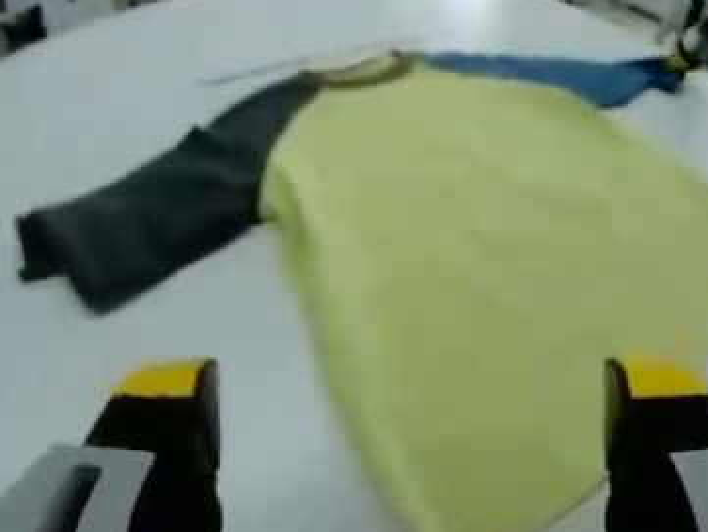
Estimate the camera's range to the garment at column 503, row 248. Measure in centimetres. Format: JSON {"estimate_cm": 24.1}
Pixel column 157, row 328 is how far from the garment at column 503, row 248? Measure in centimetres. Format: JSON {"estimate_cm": 20.8}
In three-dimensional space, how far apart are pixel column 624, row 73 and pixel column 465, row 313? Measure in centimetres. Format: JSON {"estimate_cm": 42.3}
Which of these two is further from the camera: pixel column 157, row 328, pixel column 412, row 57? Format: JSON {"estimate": "pixel column 412, row 57"}
